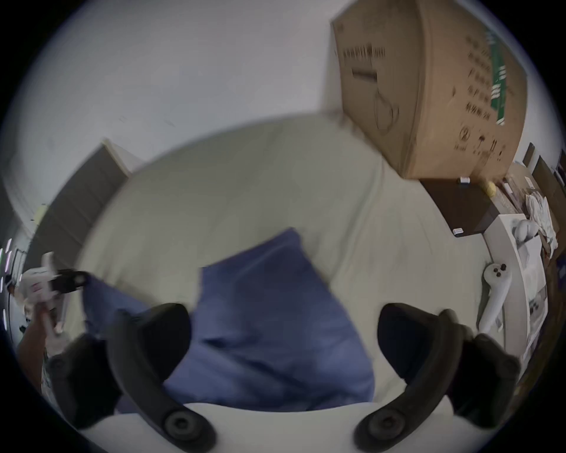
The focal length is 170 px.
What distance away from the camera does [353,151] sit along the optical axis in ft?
1.23

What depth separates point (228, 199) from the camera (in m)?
0.34

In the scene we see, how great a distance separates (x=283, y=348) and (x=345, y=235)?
179 millimetres

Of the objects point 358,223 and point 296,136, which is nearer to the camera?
point 358,223

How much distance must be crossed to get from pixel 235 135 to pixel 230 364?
0.69m

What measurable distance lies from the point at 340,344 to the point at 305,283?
0.09 meters

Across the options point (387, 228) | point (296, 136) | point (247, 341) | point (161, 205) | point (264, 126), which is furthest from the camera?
point (264, 126)

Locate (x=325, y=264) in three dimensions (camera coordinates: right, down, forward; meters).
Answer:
(0.059, 0.052, 0.223)

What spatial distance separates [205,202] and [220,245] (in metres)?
0.14

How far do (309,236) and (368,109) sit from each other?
0.48m

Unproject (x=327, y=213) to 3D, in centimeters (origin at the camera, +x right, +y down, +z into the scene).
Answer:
(7.4, -2.1, 27.4)

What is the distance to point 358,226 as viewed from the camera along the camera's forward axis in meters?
0.25

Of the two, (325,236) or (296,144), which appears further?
(296,144)

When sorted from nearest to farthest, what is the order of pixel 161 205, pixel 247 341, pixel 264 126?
pixel 247 341 → pixel 161 205 → pixel 264 126

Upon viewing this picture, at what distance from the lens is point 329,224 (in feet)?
0.85

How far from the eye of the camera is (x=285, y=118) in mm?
608

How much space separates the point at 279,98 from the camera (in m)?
0.66

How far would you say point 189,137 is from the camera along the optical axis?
76.5 cm

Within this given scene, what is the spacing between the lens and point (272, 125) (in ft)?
1.87

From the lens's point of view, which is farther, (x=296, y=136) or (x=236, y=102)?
(x=236, y=102)

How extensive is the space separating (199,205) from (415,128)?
1.608 feet

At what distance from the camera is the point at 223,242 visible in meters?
0.28

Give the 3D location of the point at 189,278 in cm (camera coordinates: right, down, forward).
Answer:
(-15.6, 8.7, 24.3)
